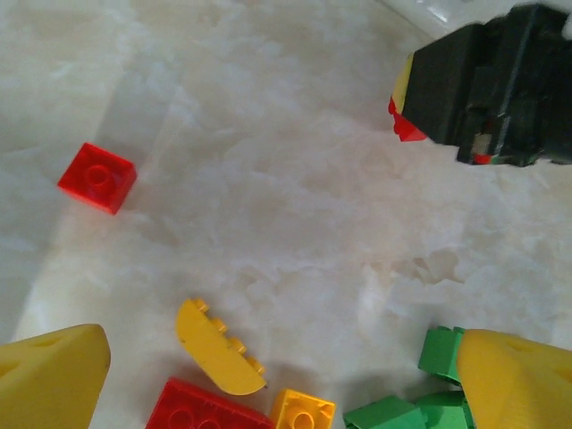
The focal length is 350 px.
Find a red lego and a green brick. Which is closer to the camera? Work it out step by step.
Red lego: pixel (98, 178), depth ≈ 20.8 cm
Green brick: pixel (438, 361), depth ≈ 23.2 cm
Depths: 20.8 < 23.2
Answer: red lego
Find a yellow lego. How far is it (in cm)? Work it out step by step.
Position in the image: (219, 355)
Opposite edges: (179, 309), (254, 392)
Size in pixels = √((254 - 179)² + (392 - 309)²) = 112 px
Physical size ≈ 6.1 cm
Depth = focal length · physical size / size in pixels = 350 · 6.1 / 112 = 19.1 cm
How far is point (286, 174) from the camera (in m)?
0.260
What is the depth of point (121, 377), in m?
0.204
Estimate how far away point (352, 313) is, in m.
0.245
